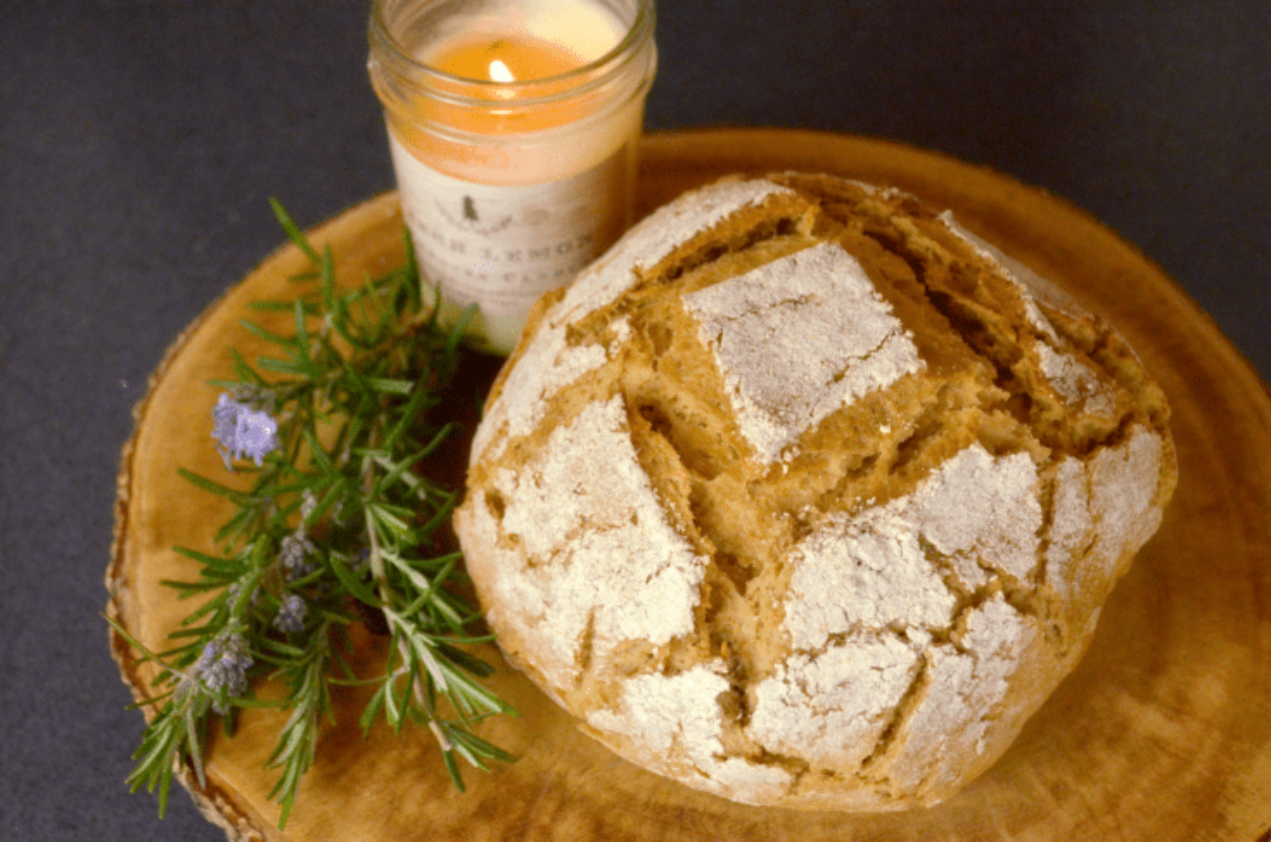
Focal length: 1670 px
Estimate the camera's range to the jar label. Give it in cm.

Approximately 46.1 cm.

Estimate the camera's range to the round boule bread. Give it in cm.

Approximately 39.0 cm.

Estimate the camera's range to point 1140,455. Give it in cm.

Approximately 41.5 cm.

